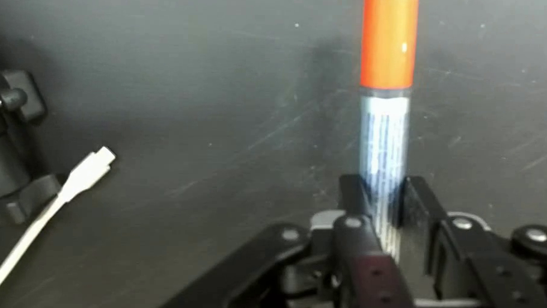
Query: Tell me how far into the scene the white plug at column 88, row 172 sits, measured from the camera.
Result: about 8.9 inches
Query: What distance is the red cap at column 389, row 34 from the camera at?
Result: about 5.7 inches
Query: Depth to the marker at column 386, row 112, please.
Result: about 6.0 inches
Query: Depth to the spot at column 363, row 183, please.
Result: about 6.4 inches
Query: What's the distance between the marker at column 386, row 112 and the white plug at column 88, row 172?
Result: about 6.0 inches
